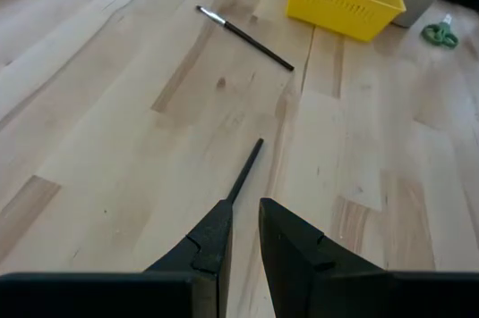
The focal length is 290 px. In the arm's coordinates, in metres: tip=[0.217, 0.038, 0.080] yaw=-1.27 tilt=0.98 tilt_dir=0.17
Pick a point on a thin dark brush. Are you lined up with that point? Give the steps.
Thin dark brush: at (243, 171)
Where the gripper would land if lowered vertically: (208, 273)
Gap right in the image ≈ 0.026 m
Gap up in the image ≈ 0.080 m
Image right, in the arm's axes = (cos(yaw), sin(yaw)) = (cos(-1.27), sin(-1.27)) = (0.296, -0.955)
Image up, in the arm's axes = (-sin(yaw), cos(yaw)) = (0.955, 0.296)
Move = gap right * image right + gap up * image up = 0.026 * (0.296, -0.955) + 0.080 * (0.955, 0.296) = (0.084, -0.001) m
Goal = tip + move = (0.217, 0.038) + (0.084, -0.001) = (0.301, 0.037) m
Distance to move = sqrt(0.084^2 + (-0.001)^2) = 0.084 m
Lined up (within 0.02 m)? 0.084 >= 0.02, so no
